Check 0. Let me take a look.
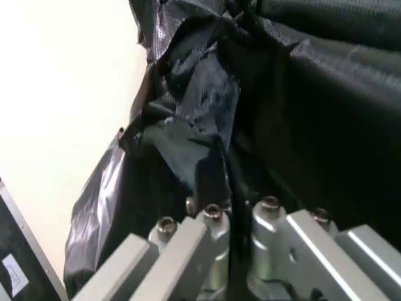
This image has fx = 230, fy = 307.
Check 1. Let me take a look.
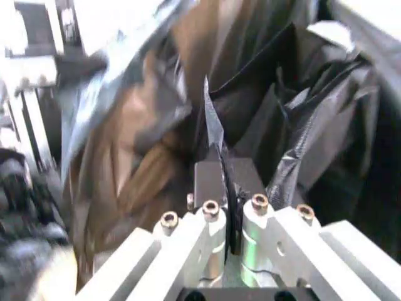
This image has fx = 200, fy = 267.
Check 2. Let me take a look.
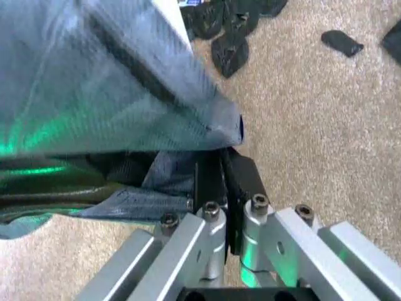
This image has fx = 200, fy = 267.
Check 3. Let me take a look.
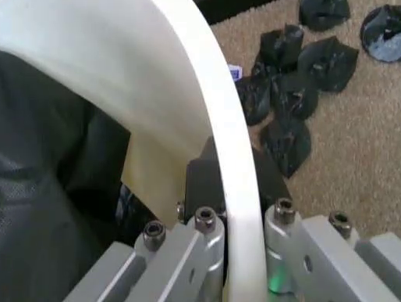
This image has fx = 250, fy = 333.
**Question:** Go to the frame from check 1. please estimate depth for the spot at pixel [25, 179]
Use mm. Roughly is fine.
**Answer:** 857

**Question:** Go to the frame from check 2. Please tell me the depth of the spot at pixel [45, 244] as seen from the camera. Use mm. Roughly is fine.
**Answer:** 384

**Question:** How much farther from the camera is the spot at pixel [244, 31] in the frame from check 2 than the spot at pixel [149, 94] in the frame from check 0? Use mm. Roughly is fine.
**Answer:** 219

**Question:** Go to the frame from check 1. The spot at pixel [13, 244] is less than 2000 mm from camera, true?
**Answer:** yes

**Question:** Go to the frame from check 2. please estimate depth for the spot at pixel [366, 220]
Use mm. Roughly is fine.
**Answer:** 245

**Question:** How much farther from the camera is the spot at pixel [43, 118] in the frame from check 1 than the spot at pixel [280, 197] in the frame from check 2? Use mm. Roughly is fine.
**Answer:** 688

